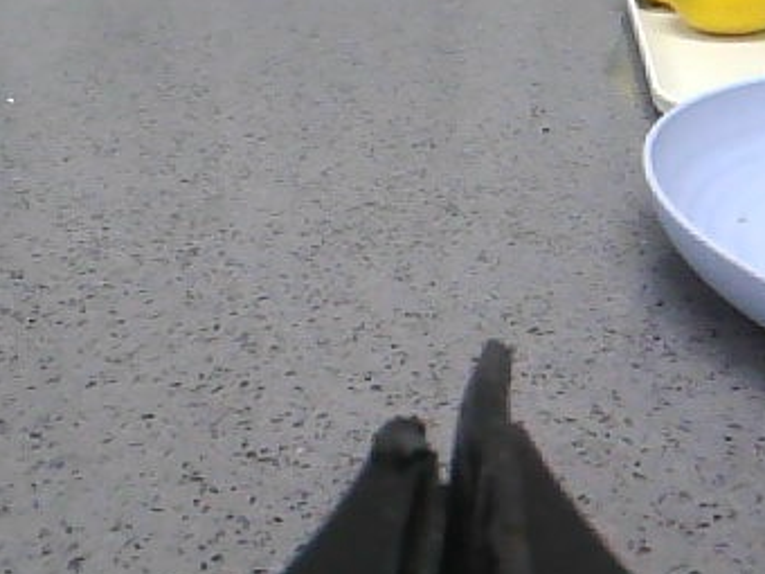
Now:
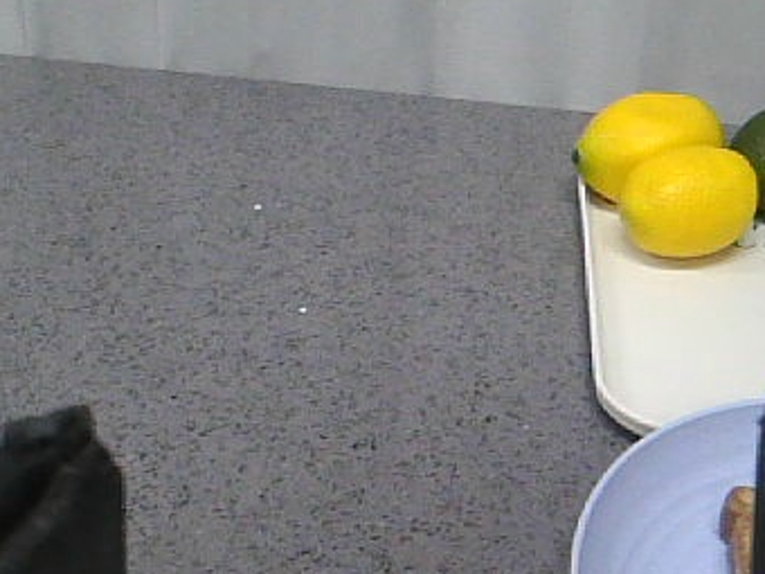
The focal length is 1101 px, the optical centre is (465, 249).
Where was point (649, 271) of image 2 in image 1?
[701, 43]
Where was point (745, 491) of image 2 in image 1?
out of view
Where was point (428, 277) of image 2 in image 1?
[478, 54]
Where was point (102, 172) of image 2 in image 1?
[149, 1]
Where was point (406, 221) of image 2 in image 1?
[452, 23]
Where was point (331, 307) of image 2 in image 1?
[382, 71]
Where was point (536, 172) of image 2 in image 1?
out of view
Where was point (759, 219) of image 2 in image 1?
out of view
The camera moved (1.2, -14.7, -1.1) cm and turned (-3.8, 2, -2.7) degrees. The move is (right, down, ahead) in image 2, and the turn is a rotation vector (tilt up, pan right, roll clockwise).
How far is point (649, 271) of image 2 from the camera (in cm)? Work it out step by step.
Match in image 1: (701, 43)
Lens distortion: small
Corrected for the turn = (701, 43) rotated by (3.8, -2, 2.7) degrees = (675, -21)
Parallax in y = -21 - 271 = -292 px
Pixels from centre = -21 - 249 = -270 px
Depth = (focal length * move down - pixels from centre * move ahead) / parallax = (1101 * (-14.7) - (-270) * (-1.1)) / (-292) = (-16184.7 - 297) / (-292) = -16481.7 / (-292) = 56.4 cm
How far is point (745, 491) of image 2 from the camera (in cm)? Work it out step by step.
Match in image 1: out of view, so can't triangulate
Estimated depth ≈ 39.2 cm
